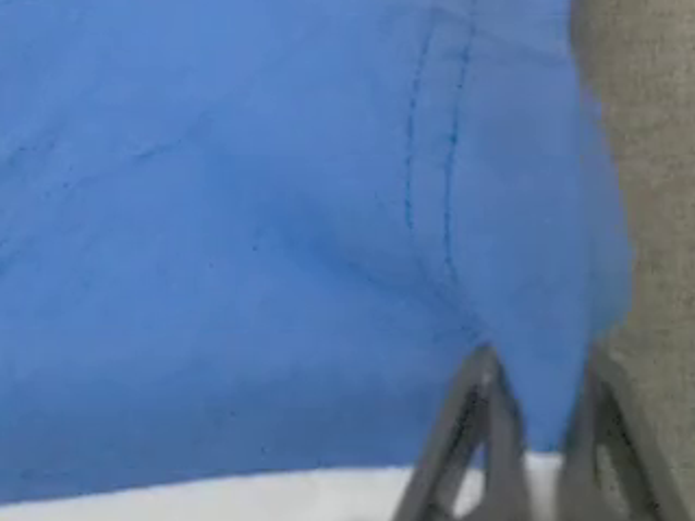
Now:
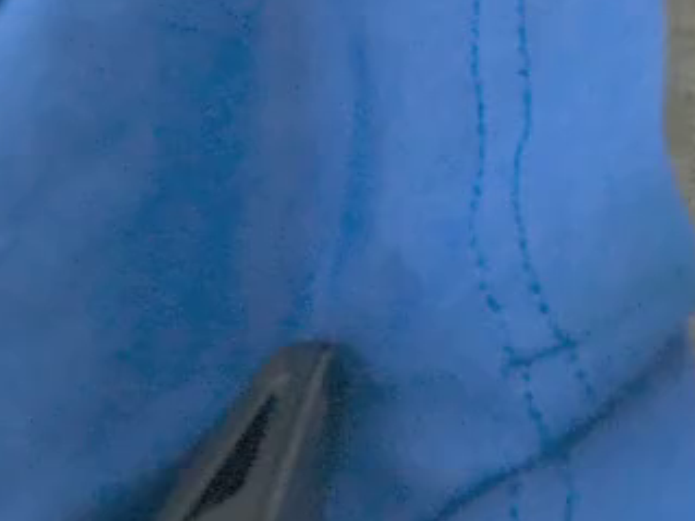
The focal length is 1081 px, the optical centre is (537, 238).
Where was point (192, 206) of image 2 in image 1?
out of view
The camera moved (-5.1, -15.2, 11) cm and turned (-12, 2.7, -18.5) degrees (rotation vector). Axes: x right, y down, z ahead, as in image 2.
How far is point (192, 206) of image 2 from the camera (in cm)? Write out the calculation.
Match in image 1: out of view, so can't triangulate
Estimated depth ≈ 10.3 cm
